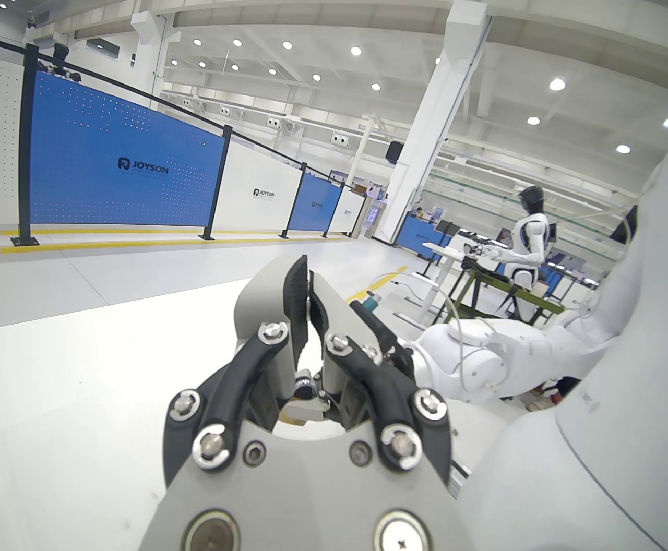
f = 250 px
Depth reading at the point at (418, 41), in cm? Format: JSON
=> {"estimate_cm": 578}
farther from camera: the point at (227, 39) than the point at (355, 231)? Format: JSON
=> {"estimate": true}
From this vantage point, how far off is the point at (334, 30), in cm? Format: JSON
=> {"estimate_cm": 635}
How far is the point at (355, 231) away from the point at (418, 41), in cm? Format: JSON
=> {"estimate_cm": 506}
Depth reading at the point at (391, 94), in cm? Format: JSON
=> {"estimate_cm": 727}
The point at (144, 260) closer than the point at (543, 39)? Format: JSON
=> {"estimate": true}
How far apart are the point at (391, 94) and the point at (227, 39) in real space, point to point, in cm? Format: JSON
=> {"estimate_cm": 586}
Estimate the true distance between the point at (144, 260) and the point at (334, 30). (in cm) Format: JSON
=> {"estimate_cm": 819}
